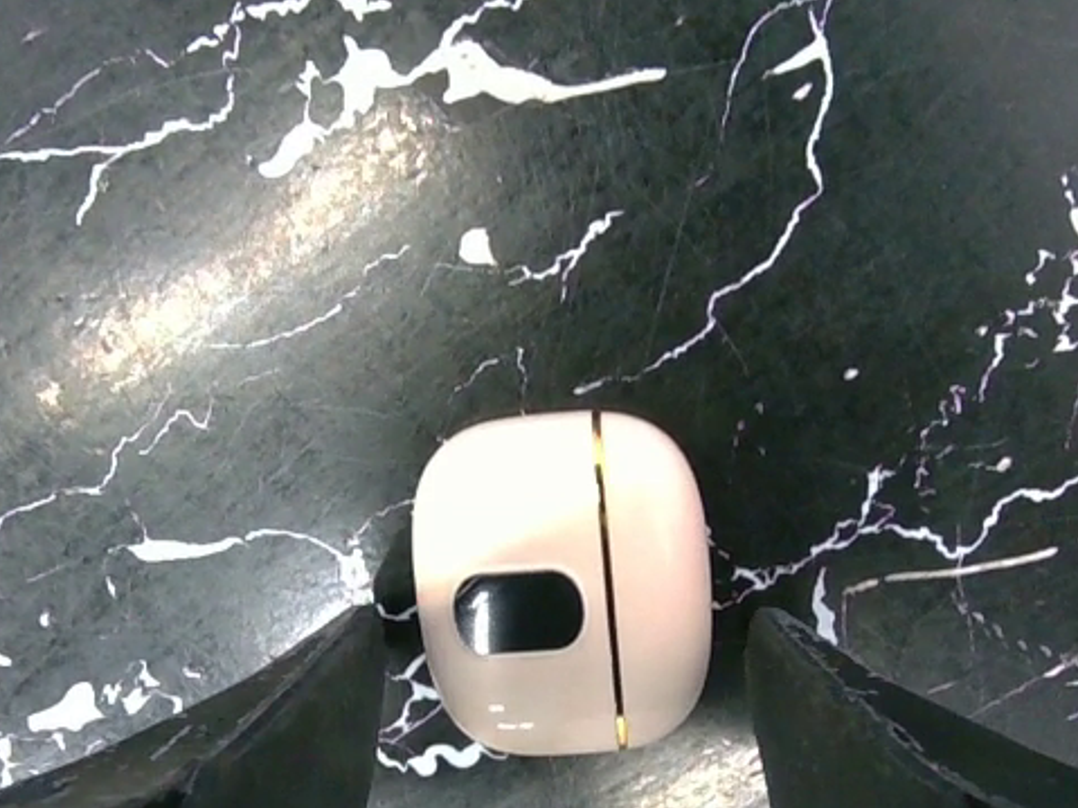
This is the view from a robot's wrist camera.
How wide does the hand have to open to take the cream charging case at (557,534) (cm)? 4.3
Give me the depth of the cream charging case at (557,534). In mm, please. 127
